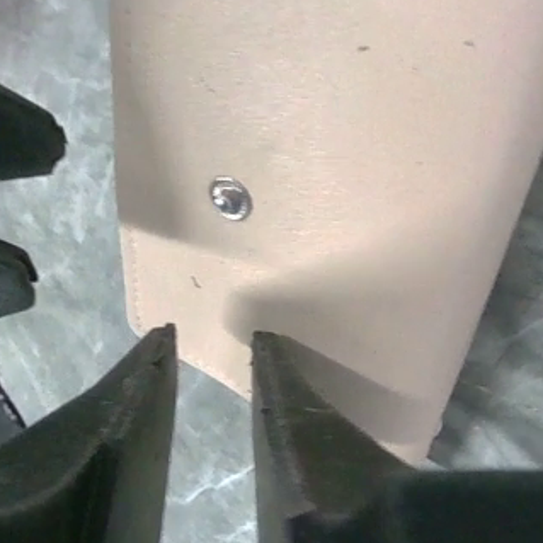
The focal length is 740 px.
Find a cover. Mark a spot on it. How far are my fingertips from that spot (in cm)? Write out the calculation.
Where the fingertips would meet: at (211, 346), depth ≈ 14.9 cm
Cover: at (324, 104), depth ≈ 11.6 cm
Ahead = object depth − fingertip depth = 11.6 − 14.9 = -3.3 cm
Right of the fingertips ≈ 1.9 cm
Down from the fingertips ≈ -4.2 cm
Straight-line distance = √(ahead² + right² + down²) = √((-3.3)² + 1.9² + (-4.2)²) = 5.7 cm
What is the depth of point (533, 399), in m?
0.133
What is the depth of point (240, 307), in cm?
14.7
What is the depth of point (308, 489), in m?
0.071
